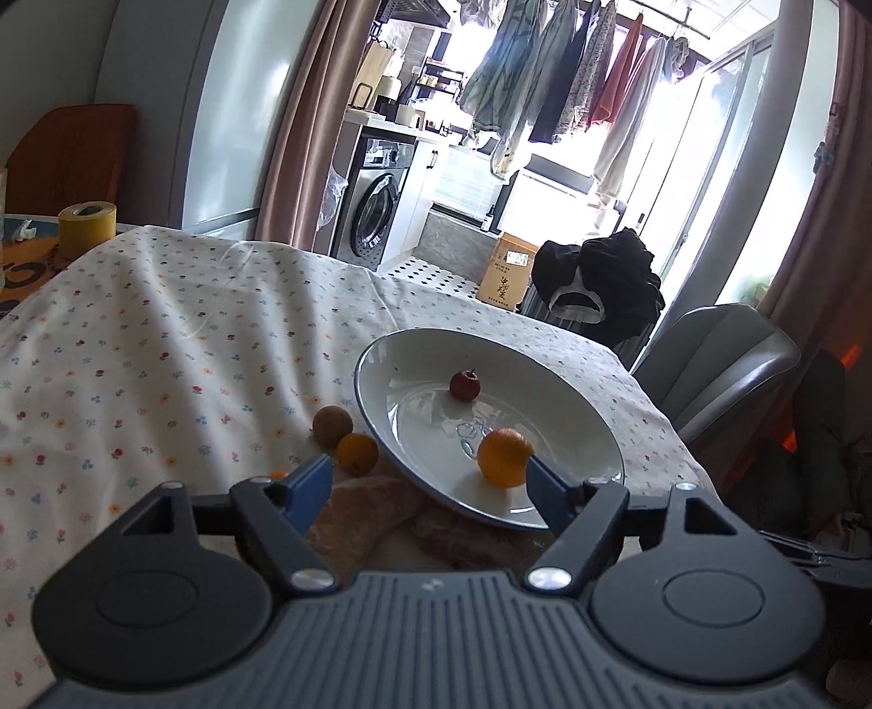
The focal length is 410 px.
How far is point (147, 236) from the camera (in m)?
0.409
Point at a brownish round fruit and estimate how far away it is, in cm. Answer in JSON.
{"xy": [331, 424], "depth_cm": 24.7}
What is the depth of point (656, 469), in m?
0.348
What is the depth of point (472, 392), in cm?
32.8
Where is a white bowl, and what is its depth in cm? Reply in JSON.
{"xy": [428, 432], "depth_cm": 28.5}
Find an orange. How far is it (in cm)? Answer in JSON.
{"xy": [504, 454], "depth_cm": 25.3}
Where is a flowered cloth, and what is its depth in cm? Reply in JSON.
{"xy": [174, 355], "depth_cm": 24.9}
